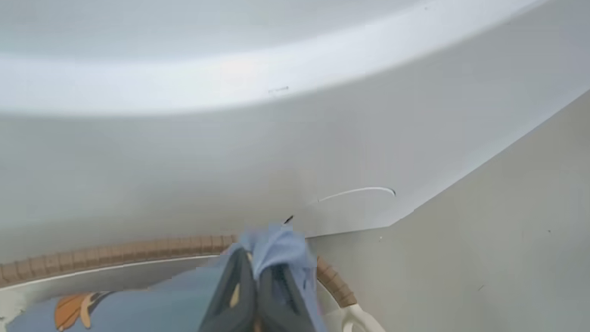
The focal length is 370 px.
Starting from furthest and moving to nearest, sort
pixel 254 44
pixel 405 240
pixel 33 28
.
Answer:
1. pixel 405 240
2. pixel 254 44
3. pixel 33 28

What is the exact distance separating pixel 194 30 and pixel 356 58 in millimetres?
71

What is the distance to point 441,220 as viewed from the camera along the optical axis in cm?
49.4

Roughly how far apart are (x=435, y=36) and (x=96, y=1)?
136 millimetres

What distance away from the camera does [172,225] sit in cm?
27.1

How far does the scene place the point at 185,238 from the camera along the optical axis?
0.220 metres

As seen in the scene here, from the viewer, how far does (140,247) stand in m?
0.203

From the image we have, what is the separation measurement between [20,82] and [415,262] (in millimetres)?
423

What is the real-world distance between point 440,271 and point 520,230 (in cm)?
17.6

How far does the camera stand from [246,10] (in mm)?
143

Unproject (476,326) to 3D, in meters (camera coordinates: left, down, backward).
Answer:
(-0.210, 0.187, -0.432)

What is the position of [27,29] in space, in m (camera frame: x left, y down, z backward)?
(0.089, -0.046, -0.118)

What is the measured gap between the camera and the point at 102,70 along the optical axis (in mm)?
139

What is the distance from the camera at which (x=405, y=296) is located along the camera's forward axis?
1.364 ft

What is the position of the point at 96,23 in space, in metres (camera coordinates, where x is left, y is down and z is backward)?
(0.069, -0.049, -0.126)

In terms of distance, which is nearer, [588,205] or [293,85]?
[293,85]

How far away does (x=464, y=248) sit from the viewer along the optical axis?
19.11 inches

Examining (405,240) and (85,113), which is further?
(405,240)

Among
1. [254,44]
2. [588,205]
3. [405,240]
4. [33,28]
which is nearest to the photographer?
[33,28]

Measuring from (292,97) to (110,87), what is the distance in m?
0.077

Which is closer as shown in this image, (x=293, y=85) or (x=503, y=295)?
(x=293, y=85)

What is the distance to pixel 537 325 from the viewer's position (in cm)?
46.9

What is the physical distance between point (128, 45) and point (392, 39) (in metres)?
0.109
